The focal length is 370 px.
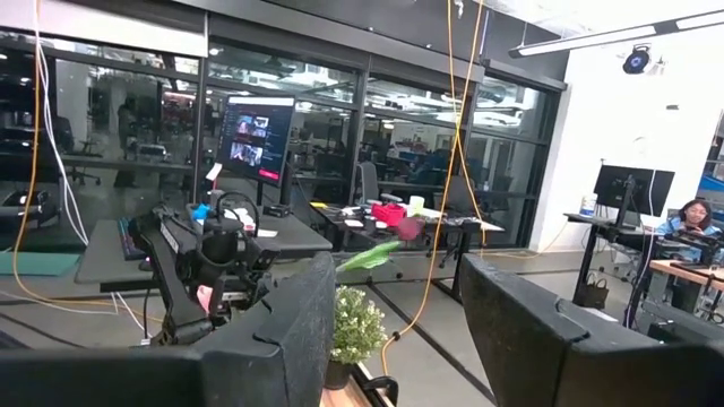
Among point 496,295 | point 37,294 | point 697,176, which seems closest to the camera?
point 496,295

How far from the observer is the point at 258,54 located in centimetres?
331.5

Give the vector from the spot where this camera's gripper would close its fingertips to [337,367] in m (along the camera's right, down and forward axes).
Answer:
(-0.077, 0.329, 0.668)

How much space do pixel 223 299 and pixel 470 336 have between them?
2.61 metres

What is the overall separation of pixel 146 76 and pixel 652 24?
3.78 m

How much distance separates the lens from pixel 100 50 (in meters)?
2.90

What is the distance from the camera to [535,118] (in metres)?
5.17

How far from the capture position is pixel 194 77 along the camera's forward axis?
3207 mm

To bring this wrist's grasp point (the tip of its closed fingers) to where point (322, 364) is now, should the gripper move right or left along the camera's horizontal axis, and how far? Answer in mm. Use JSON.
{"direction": "left", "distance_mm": 21}

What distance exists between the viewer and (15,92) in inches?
106.88

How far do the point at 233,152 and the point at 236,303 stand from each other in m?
1.07

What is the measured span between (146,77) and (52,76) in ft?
2.08

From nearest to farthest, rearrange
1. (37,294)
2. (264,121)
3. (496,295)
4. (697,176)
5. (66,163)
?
1. (496,295)
2. (264,121)
3. (37,294)
4. (66,163)
5. (697,176)

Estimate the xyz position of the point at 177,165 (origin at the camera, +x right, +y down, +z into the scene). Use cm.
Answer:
(-172.9, -35.2, 329.3)

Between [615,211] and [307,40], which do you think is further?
[307,40]

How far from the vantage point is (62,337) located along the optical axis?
2.15 meters

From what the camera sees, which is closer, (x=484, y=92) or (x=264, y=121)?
(x=264, y=121)

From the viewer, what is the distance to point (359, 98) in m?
3.73

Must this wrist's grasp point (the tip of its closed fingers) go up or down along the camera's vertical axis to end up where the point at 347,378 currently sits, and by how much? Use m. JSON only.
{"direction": "down", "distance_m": 0.364}

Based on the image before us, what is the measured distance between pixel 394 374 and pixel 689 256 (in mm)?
2306

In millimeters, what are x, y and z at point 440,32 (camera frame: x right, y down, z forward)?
(767, -1842, 3902)

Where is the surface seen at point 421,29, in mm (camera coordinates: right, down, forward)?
(548, -1818, 3802)

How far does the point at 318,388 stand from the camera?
8.5 cm

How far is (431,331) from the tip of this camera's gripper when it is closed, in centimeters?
287.2

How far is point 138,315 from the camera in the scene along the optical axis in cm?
248.0

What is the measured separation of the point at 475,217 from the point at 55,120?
357.9cm

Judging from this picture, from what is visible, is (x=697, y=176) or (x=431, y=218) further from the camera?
(x=697, y=176)
